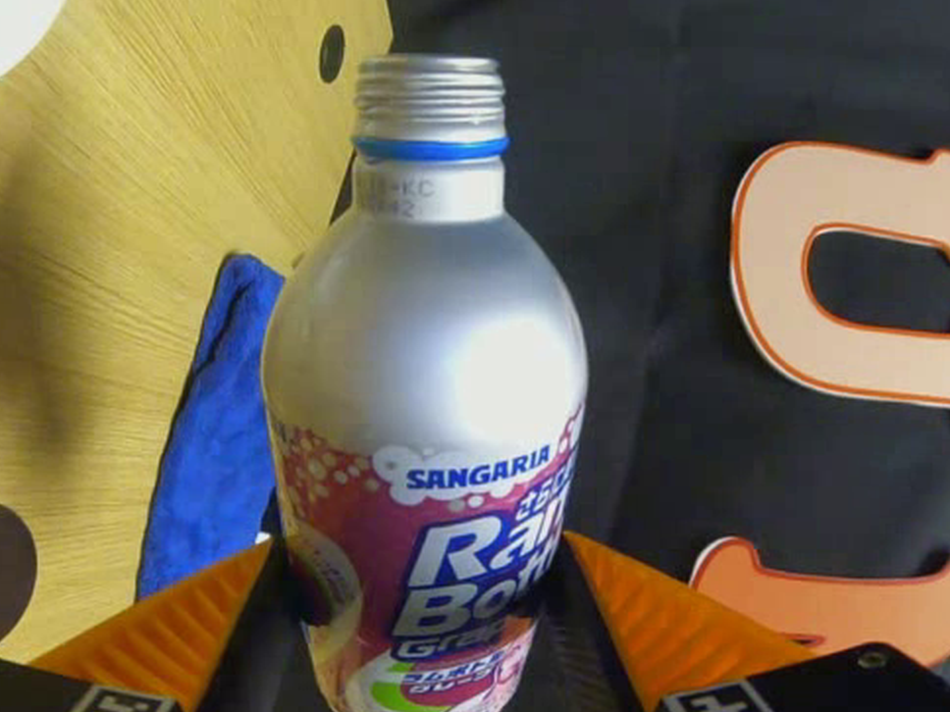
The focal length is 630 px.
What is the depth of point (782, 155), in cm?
46.8
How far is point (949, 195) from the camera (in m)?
0.43
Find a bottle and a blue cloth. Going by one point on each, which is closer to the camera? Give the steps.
Bottle: pixel (421, 356), depth ~ 8.5 cm
Blue cloth: pixel (220, 479), depth ~ 35.5 cm
Comparison: 8.5 < 35.5
Closer: bottle
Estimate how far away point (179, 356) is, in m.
0.34
